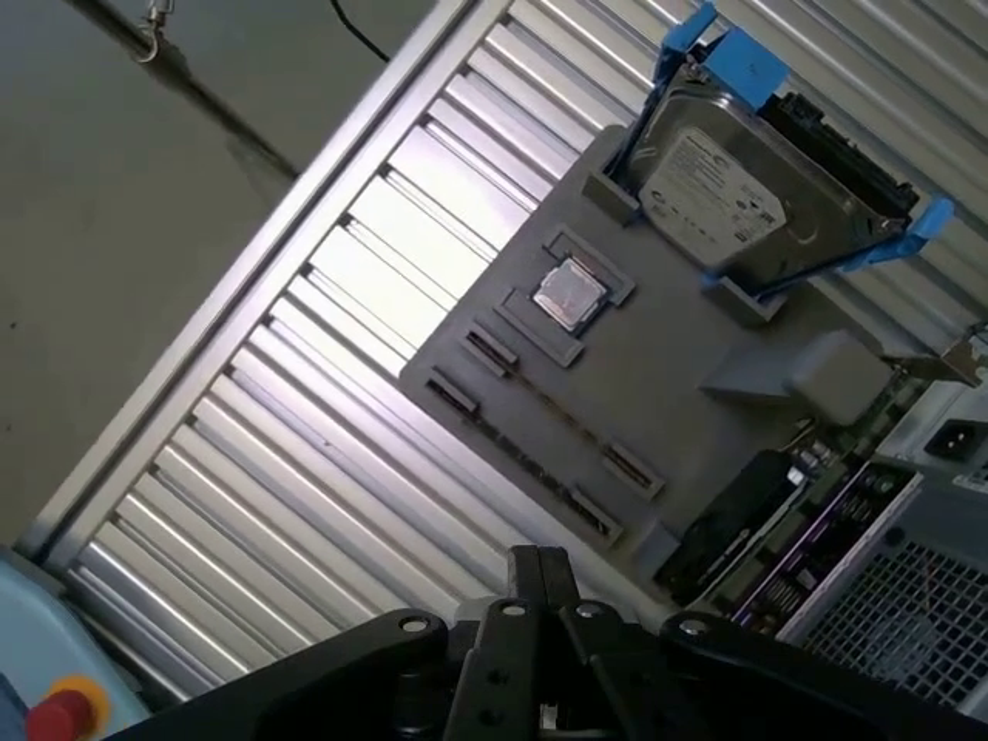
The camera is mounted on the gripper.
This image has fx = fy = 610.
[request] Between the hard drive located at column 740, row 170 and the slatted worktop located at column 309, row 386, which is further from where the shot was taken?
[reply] the slatted worktop
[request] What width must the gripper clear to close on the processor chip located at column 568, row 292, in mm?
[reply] 36 mm
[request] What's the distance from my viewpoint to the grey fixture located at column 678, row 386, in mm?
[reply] 364 mm
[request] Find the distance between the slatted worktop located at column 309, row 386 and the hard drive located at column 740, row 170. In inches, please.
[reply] 10.6 in
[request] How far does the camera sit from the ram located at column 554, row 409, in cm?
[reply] 36.6 cm
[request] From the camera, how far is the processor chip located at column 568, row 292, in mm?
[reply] 354 mm
